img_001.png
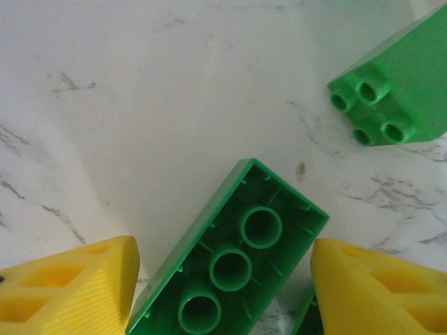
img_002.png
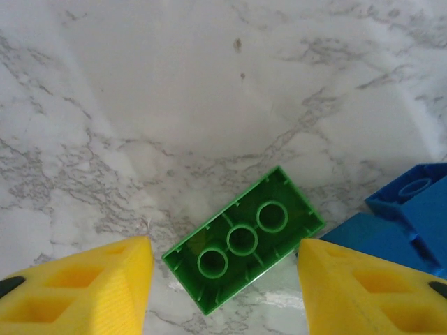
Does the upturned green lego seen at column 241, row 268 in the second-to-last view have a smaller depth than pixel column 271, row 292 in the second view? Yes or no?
Yes

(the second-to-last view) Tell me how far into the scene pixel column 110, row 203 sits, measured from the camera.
3.9 in

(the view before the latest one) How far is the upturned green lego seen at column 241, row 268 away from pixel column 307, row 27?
3.7 in

